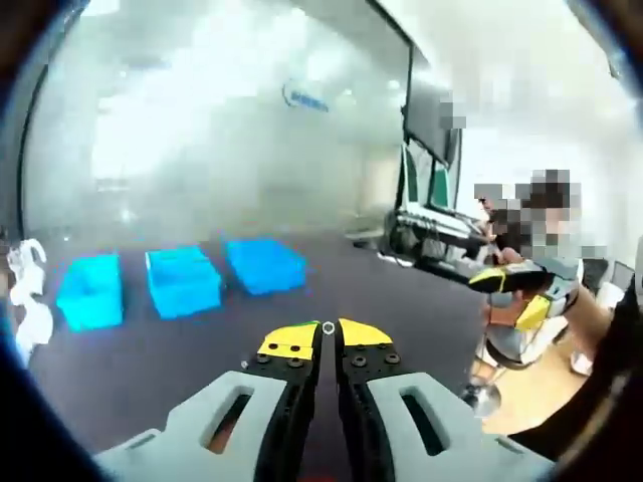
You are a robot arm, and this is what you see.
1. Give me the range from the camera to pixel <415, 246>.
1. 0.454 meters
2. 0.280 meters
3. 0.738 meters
3
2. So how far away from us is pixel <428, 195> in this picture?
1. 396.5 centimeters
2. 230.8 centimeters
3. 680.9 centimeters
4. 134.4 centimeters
4
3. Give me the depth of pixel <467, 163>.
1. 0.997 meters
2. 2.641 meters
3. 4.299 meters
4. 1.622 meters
2
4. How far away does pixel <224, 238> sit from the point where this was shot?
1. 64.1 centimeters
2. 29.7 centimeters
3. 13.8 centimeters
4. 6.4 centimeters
1
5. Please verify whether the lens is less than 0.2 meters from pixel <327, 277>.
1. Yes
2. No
2
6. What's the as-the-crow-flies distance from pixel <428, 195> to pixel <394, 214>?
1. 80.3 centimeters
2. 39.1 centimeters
1
